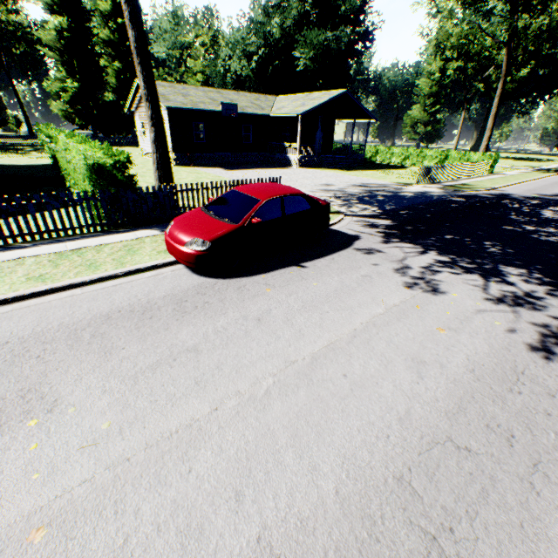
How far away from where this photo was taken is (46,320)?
4.87 meters

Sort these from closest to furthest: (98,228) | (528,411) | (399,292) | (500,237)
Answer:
(528,411)
(399,292)
(98,228)
(500,237)

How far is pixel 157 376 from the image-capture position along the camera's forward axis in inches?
151

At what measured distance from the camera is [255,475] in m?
2.78

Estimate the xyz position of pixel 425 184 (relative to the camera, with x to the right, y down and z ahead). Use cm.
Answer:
(1046, -673, 1986)

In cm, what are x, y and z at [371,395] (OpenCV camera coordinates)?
(123, 154, 368)

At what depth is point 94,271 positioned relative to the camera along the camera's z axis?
20.7 feet

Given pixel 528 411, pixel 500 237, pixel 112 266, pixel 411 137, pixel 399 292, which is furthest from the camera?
pixel 411 137

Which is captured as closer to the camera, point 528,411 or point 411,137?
point 528,411

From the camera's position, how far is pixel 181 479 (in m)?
2.72

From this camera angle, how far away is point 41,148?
36.8 m

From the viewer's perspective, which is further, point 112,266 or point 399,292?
point 112,266

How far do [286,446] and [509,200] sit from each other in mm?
19643

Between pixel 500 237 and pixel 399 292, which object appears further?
pixel 500 237

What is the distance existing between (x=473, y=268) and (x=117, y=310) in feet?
27.9

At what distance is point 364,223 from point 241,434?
367 inches

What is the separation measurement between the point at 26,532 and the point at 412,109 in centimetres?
9593

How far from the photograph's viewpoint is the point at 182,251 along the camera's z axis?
627cm

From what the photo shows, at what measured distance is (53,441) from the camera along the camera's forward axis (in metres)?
3.01

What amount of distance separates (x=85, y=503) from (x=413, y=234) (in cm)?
1041

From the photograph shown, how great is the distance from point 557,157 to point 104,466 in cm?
9715

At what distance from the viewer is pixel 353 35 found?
36.2m

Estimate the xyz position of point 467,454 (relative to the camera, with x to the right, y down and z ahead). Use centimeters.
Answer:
(206, 191, 304)
